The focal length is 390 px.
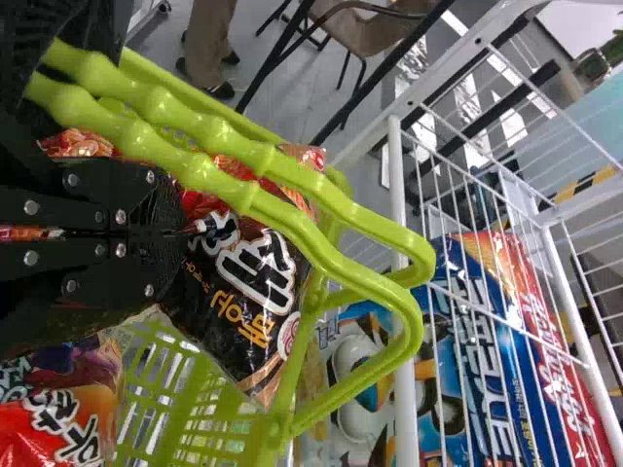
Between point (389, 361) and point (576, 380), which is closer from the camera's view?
point (389, 361)

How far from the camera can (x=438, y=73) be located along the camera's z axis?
1.108 feet

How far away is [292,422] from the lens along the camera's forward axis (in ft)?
0.717

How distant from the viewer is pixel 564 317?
40.6 cm

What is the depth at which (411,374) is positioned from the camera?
0.721ft

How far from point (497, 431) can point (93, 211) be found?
0.351m

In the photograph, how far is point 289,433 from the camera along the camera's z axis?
0.724ft

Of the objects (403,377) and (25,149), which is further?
(403,377)

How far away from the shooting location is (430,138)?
2690 mm

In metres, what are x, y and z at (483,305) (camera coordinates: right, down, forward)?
(0.164, 0.073, 0.374)

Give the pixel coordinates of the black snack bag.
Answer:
(247, 281)

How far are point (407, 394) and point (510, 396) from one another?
7.16 inches

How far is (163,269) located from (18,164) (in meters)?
0.071

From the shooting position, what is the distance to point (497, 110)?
5.850 feet

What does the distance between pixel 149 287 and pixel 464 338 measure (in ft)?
1.018

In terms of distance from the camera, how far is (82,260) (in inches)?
4.35

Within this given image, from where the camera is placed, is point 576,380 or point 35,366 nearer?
point 35,366

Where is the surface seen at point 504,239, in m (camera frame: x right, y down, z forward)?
(0.210, 0.010, 0.424)
